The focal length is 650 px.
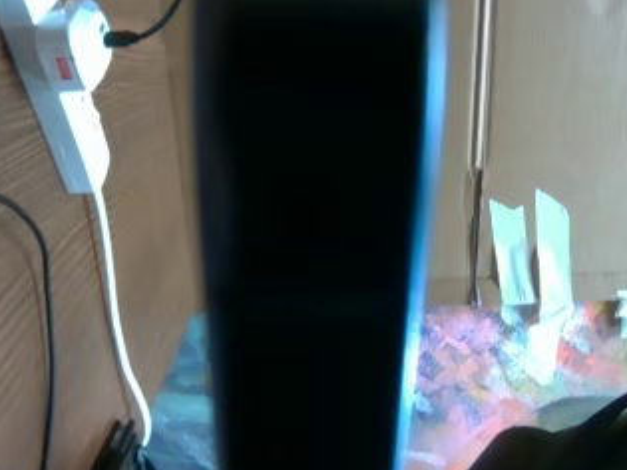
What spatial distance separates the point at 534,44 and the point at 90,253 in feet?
2.207

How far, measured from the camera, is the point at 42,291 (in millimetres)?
484

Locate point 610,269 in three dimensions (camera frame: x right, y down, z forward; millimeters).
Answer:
(474, 57, 1033)

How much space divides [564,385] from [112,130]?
85.8 centimetres

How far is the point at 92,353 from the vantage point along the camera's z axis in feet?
1.871

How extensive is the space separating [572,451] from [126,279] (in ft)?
1.727

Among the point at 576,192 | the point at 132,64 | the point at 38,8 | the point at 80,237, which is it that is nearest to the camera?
the point at 38,8

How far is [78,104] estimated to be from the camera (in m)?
0.509

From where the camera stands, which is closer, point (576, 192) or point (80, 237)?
point (80, 237)

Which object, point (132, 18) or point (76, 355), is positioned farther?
point (132, 18)

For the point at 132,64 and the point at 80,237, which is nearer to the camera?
the point at 80,237

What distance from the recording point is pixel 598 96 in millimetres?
942

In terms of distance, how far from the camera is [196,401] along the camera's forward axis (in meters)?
1.060

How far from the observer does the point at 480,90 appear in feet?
3.091

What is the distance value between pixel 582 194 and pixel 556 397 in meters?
0.366

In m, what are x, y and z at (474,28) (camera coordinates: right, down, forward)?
(0.223, -0.283, 0.915)

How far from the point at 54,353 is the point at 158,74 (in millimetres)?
469

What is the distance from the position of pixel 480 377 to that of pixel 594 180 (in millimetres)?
373

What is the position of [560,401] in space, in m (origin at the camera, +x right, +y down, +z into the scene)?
(0.432, 0.292, 1.116)

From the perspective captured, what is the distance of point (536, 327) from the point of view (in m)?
1.068

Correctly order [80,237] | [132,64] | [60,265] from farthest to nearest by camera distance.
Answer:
[132,64]
[80,237]
[60,265]

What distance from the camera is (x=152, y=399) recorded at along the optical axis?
29.10 inches

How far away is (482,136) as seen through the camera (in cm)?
96.4
